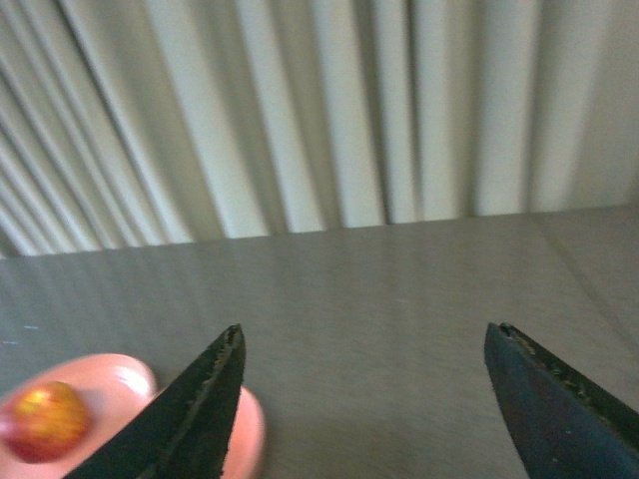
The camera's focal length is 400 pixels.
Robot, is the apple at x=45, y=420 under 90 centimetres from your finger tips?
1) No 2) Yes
2)
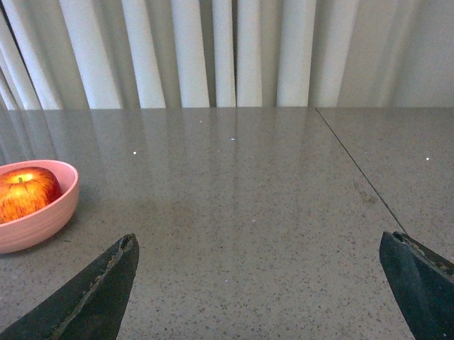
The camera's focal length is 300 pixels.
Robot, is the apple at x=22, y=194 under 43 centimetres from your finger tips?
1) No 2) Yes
2)
